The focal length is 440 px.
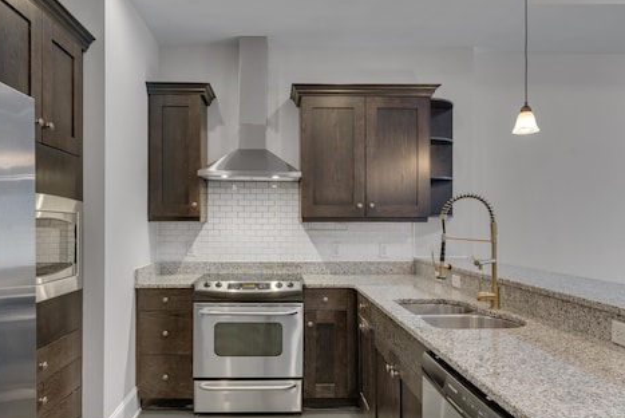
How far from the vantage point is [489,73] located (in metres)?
4.29

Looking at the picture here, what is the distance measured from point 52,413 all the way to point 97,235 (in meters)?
0.97

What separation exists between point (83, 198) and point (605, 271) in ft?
14.6

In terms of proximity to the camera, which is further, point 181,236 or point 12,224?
point 181,236

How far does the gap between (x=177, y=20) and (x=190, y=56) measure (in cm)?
50

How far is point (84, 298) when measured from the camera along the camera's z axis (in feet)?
8.25

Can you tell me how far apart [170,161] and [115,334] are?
4.67 feet

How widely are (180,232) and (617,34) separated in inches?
161

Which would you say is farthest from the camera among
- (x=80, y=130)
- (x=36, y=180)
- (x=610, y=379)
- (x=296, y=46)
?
(x=296, y=46)

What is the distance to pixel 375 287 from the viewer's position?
10.1 ft

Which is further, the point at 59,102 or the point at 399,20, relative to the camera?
the point at 399,20

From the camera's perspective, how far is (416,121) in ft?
12.3

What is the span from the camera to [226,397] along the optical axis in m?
3.09

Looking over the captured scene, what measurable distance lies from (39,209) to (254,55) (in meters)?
2.34

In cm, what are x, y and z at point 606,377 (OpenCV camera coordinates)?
(83, 48, 128)

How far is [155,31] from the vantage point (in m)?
3.63

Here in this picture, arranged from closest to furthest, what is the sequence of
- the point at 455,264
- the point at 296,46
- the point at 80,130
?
1. the point at 80,130
2. the point at 455,264
3. the point at 296,46

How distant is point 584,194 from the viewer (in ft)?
14.1

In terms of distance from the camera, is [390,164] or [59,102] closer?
[59,102]

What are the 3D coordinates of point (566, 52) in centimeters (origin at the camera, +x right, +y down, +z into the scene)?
(234, -143, 432)

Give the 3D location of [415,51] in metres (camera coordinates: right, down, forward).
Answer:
(0.92, -1.42, 4.15)

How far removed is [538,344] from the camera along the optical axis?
1.63 meters

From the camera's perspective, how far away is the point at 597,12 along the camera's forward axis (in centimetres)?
357
